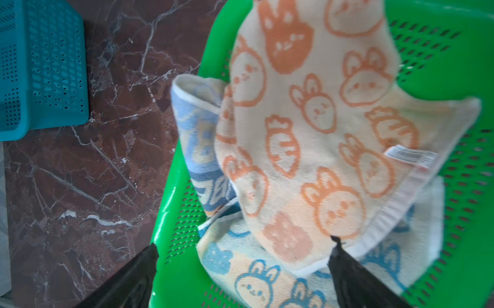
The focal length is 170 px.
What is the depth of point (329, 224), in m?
0.17
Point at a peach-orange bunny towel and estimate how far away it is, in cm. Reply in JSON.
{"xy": [316, 109], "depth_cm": 18.0}
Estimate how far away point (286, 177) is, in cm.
17.0
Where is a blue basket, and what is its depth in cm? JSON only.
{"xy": [43, 78], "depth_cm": 25.8}
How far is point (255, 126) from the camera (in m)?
0.16
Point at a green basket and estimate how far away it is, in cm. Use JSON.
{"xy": [441, 31], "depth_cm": 14.0}
